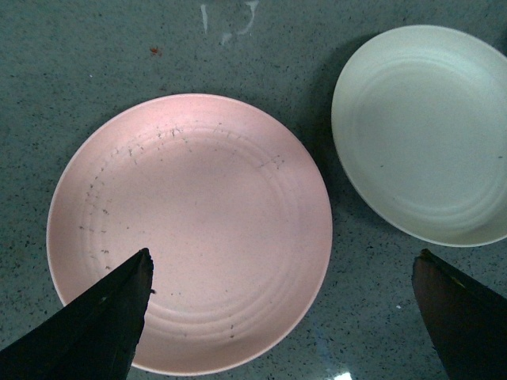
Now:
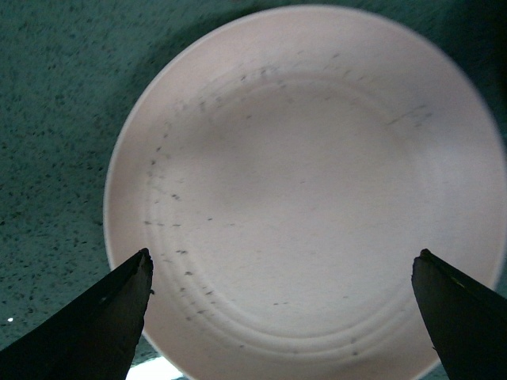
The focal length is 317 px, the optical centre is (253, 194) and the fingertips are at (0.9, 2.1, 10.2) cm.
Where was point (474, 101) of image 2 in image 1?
[306, 153]
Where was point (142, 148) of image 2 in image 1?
[84, 175]
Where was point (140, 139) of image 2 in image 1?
[83, 169]
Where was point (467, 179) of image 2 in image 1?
[311, 204]
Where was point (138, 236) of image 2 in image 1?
[73, 237]
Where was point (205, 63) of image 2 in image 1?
[133, 124]
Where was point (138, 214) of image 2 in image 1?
[75, 220]
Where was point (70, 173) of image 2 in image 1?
[33, 194]
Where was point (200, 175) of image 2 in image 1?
[124, 197]
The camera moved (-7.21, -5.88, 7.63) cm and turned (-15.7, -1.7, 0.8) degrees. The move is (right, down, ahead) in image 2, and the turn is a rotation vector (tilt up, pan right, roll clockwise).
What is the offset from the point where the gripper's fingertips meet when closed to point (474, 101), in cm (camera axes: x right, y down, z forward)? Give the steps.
Same point in image 1: (306, 153)
Lens distortion: small
Corrected for the turn = (306, 153) rotated by (15.7, 1.7, -0.8) degrees = (319, 58)
Shift in x = 319 − 474 = -155 px
Pixels from centre = 319 − 253 = 66 px
Depth = (focal length × move right − pixels from centre × move ahead) / shift = (317 × (-7.21) − 66 × 7.63) / (-155) = (-2285.57 − 503.58) / (-155) = -2789.15 / (-155) = 18.0 cm
Right of the camera ≈ 12.7 cm
Down from the camera ≈ -5.3 cm
Offset = (right, down, depth) − fingertips = (12.7, -5.3, 18.0) − (0.9, 2.1, 10.2) = (11.8, -7.4, 7.8) cm
Between the fingers? no
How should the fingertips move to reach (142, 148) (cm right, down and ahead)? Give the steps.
Same point in image 1: (84, 175)
Lens distortion: small
Corrected for the turn = (84, 175) rotated by (15.7, 1.7, -0.8) degrees = (86, 88)
Shift in y = 88 − 148 = -60 px
Pixels from centre = 88 − 194 = -106 px
Depth = (focal length × move down − pixels from centre × move ahead) / shift = (317 × (-5.88) − (-106) × 7.63) / (-60) = (-1863.96 − (-808.78)) / (-60) = -1055.18 / (-60) = 17.6 cm
Right of the camera = (x − centre x) × depth / focal length = (142 − 253) × 17.6 / 317 = -6.2 cm
Down from the camera = (y − centre y) × depth / focal length = (148 − 194) × 17.6 / 317 = -2.6 cm
Offset = (right, down, depth) − fingertips = (-6.2, -2.6, 17.6) − (0.9, 2.1, 10.2) = (-7.1, -4.7, 7.4) cm
Between the fingers? no
